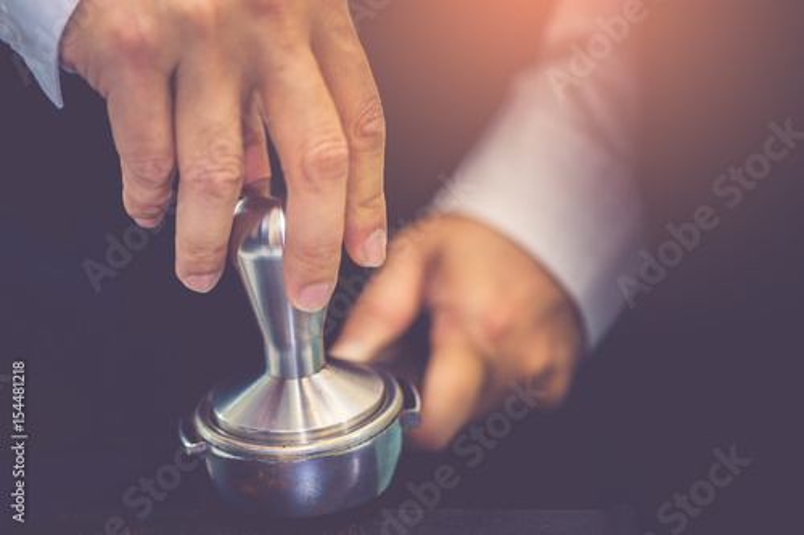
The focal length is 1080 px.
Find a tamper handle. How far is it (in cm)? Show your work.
Pixel: (269, 286)
Opposite edges: (245, 187), (299, 376)
Apparent size = sqrt((299 - 245)**2 + (376 - 187)**2) = 197 px
Physical size ~ 6.5 cm
Depth = focal length * physical size / apparent size = 1080 * 6.5 / 197 = 35.6 cm
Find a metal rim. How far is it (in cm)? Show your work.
Pixel: (301, 449)
Opposite edges: (205, 441), (397, 418)
Apparent size = sqrt((397 - 205)**2 + (441 - 418)**2) = 193 px
Physical size ~ 6.3 cm
Depth = focal length * physical size / apparent size = 1080 * 6.3 / 193 = 35.3 cm
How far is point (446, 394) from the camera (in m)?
0.496
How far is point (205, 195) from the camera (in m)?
0.350
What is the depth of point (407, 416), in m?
0.376
